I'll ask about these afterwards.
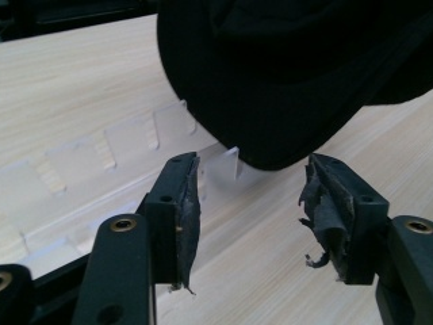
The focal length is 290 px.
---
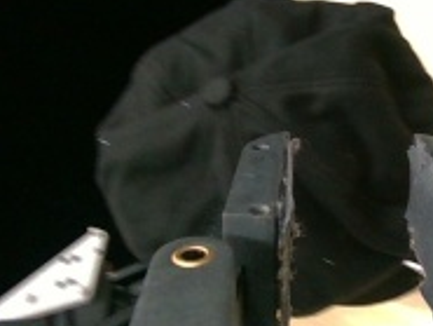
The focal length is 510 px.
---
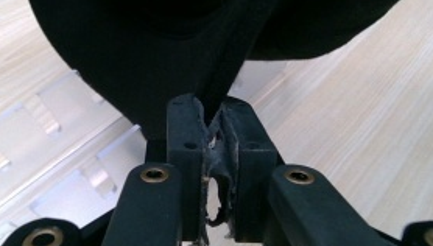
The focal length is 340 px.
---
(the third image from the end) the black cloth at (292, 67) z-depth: 0.169 m
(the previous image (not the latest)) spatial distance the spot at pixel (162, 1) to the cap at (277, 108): 1.163 m
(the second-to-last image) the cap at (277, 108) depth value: 0.270 m
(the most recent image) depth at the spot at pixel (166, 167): 0.075 m
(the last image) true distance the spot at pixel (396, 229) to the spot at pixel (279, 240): 0.180 m
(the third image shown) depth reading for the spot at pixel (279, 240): 0.078 m
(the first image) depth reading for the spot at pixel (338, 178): 0.086 m
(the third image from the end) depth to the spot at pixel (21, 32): 0.997 m
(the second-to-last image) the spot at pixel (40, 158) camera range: 1.291 m
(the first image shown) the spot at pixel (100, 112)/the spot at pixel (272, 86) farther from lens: the spot at pixel (100, 112)
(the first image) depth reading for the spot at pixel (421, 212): 0.267 m
